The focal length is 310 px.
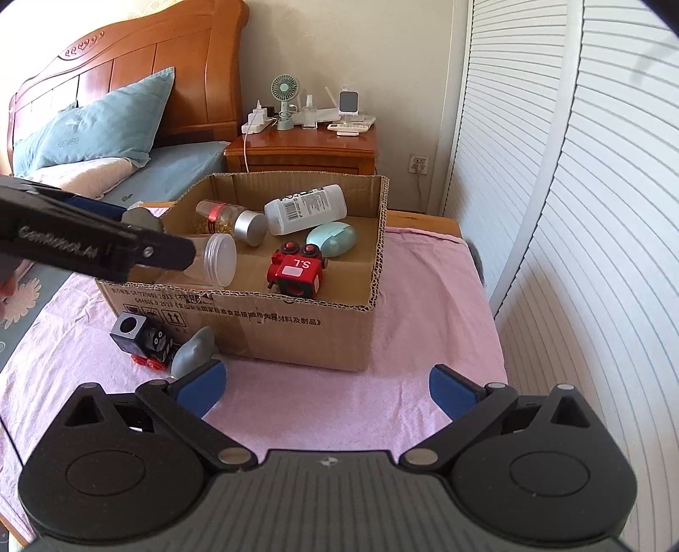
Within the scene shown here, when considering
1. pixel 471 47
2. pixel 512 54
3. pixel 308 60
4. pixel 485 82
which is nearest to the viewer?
pixel 512 54

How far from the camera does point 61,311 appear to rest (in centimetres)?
30.6

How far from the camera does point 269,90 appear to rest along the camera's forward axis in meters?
1.058

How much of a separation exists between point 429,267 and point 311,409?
0.214 m

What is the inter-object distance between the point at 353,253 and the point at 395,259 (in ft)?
0.180

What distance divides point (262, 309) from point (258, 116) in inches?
39.57

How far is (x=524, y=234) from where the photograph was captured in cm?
51.7

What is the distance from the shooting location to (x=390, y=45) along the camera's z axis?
35.71 inches

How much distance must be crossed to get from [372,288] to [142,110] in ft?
3.639

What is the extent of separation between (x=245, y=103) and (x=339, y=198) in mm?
1040

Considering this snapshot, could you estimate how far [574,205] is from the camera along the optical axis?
0.354 m

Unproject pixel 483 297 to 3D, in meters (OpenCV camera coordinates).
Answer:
(0.175, 0.006, 0.326)

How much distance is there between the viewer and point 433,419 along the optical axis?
0.722 ft

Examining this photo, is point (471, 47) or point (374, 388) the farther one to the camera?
point (471, 47)

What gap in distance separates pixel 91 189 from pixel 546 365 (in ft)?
3.760

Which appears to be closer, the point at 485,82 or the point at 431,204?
the point at 485,82

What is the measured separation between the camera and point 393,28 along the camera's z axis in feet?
2.813

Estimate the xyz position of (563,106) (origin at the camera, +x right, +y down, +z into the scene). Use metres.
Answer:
(0.379, -0.298, 0.335)

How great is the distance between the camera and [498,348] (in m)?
0.271

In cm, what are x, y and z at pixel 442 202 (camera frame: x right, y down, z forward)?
(50.3, -39.1, 129.6)

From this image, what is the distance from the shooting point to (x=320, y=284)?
11.83 inches

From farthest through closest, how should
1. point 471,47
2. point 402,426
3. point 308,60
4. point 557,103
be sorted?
point 308,60 → point 471,47 → point 557,103 → point 402,426

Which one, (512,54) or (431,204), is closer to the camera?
(512,54)
